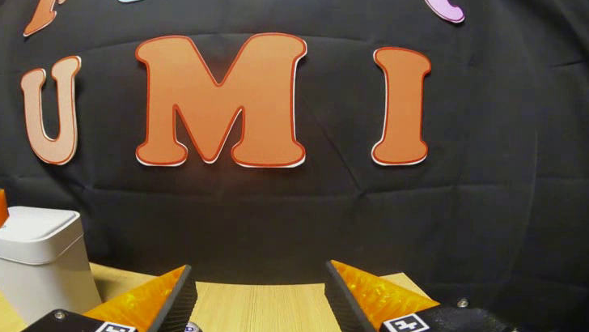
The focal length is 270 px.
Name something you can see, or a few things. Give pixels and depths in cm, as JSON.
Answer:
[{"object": "wooden table", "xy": [290, 317], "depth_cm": 53.9}]

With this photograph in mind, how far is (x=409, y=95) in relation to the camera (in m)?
0.572

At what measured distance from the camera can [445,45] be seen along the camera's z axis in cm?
56.7

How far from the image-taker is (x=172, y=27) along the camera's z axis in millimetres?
464

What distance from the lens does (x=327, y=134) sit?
566 millimetres

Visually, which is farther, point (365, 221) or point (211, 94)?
point (365, 221)

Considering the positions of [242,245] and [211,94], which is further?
[242,245]

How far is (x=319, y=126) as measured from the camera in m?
0.560

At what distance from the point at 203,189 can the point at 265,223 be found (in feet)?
0.560

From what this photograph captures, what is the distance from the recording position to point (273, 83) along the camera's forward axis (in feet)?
1.704

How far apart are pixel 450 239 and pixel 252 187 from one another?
2.124 ft

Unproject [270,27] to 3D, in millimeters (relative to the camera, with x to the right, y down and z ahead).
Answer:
(-41, -349, 500)

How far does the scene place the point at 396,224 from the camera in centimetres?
65.0

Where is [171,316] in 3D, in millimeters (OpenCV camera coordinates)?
(-51, 77, 87)

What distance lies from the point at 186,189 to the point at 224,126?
0.187 m

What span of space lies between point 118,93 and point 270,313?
0.704 metres

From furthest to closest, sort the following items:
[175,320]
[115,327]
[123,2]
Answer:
1. [123,2]
2. [175,320]
3. [115,327]

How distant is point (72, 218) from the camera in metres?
0.351
